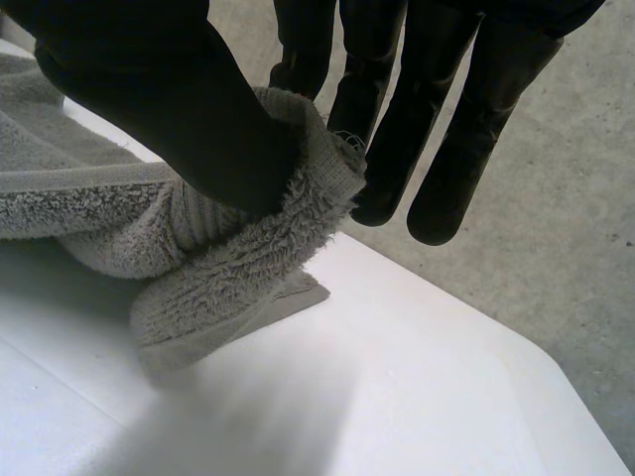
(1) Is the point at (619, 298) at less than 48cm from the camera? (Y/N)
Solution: N
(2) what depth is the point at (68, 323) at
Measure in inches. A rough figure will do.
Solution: 9in
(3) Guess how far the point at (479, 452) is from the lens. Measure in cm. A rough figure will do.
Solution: 30cm
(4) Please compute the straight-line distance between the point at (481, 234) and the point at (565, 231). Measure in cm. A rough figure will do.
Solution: 12cm
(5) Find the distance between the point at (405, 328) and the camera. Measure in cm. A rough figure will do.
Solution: 45cm
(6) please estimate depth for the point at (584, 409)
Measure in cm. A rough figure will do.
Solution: 49cm
